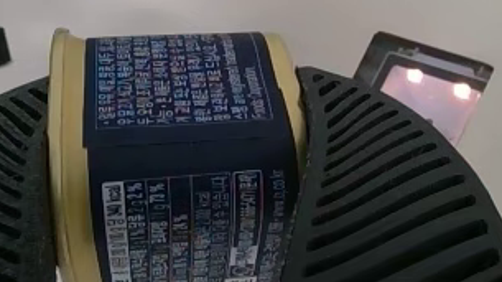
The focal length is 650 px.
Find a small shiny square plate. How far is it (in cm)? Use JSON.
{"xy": [423, 89], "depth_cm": 31.1}
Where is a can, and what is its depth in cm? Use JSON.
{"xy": [188, 238], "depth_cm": 10.9}
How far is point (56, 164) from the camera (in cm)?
10.3
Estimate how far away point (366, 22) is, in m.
0.339
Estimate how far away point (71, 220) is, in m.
0.104
